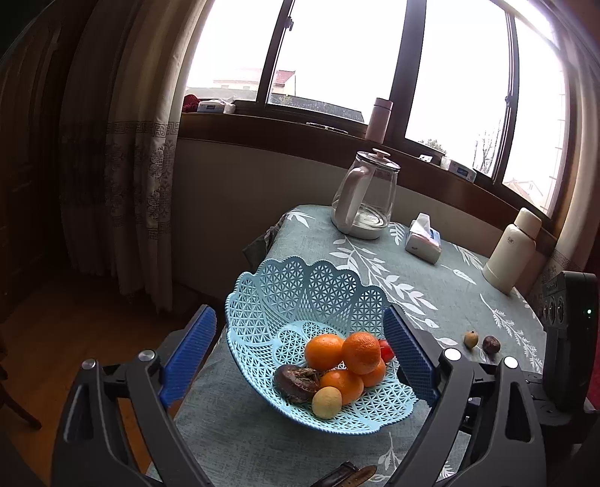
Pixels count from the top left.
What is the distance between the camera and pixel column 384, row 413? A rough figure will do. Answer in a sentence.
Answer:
It's about 15 cm away.
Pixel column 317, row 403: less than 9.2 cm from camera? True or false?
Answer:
False.
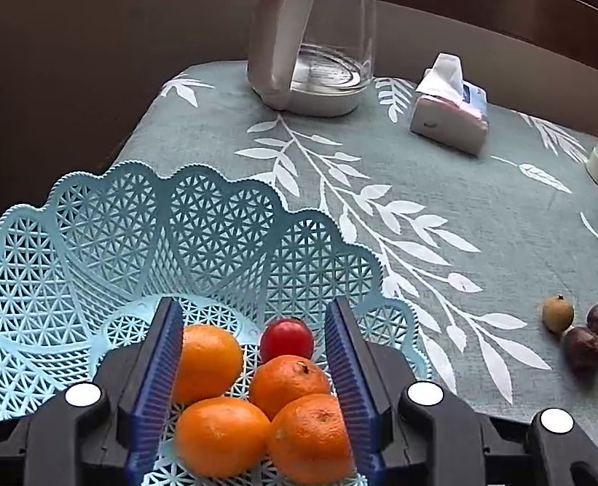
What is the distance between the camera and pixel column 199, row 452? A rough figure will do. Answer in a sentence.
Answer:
It's about 17 cm away.
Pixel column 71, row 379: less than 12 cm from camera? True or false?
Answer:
False.
